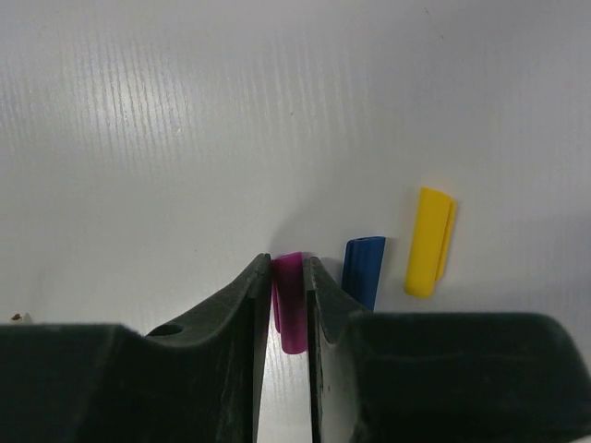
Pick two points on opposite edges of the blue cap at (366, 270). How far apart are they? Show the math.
True span ≈ 1.4 cm
Endpoints: (343, 267), (380, 273)
Span in pixels = sqrt((380 - 343)^2 + (273 - 267)^2) = 37 px
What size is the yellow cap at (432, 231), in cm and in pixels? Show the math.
True span ≈ 4.1 cm
Endpoints: (421, 297), (439, 192)
Span in pixels = sqrt((439 - 421)^2 + (297 - 192)^2) = 107 px
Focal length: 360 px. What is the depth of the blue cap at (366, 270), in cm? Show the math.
Distance from the camera = focal length * true span / span in pixels = 360 * 1.4 / 37 = 13.6 cm
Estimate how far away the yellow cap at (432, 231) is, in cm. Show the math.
Distance from the camera = focal length * true span / span in pixels = 360 * 4.1 / 107 = 13.8 cm
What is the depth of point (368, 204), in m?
0.14
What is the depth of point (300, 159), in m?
0.15
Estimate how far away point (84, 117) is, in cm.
15.7
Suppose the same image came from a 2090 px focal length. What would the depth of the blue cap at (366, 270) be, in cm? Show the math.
Distance from the camera = focal length * true span / span in pixels = 2090 * 1.4 / 37 = 79.1 cm
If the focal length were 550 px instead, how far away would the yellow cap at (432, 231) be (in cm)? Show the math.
Distance from the camera = focal length * true span / span in pixels = 550 * 4.1 / 107 = 21.1 cm
